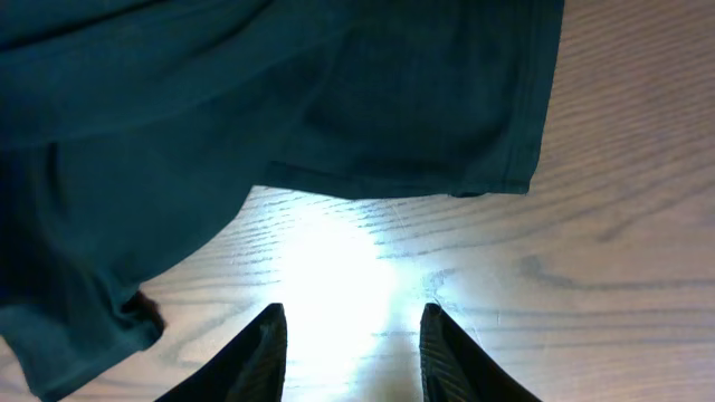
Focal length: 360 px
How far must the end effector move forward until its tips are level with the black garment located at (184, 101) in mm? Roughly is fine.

about 173 mm

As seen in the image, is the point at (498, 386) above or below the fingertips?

below

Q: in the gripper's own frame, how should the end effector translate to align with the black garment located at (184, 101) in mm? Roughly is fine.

left 114 mm, up 31 mm

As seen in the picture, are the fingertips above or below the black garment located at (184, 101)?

below

